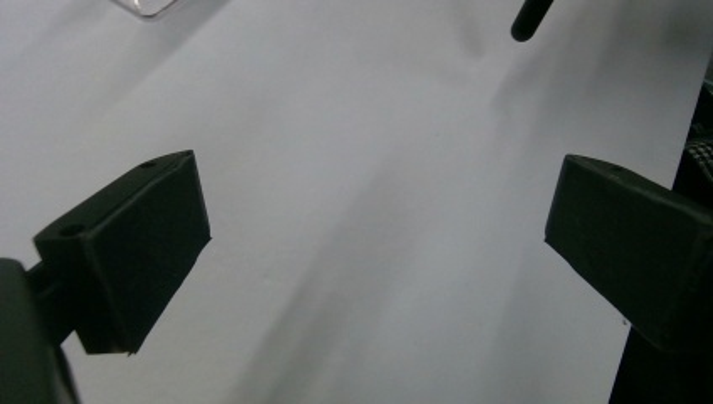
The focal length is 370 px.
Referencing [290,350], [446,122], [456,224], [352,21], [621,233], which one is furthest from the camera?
[352,21]

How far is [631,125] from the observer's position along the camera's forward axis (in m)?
0.206

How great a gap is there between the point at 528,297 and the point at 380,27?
6.82 inches

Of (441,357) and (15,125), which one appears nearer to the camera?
(441,357)

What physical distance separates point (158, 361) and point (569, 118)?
0.236 metres

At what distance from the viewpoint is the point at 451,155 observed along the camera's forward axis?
0.191 metres

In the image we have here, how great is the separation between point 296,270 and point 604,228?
123mm

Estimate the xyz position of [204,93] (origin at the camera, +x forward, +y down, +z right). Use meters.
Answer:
(0.197, -0.059, -0.083)

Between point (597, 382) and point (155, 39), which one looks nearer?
point (597, 382)

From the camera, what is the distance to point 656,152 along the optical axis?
0.654 ft

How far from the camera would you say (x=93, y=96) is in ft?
0.632

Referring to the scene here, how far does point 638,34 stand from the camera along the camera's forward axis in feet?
0.773

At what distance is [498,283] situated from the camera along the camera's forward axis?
16.5 cm

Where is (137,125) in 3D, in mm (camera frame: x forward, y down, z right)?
(187, -40, -113)

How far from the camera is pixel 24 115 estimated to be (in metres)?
0.186

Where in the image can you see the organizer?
(150, 5)

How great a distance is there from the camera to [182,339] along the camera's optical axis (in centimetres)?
14.9

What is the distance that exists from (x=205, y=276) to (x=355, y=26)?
0.168 m
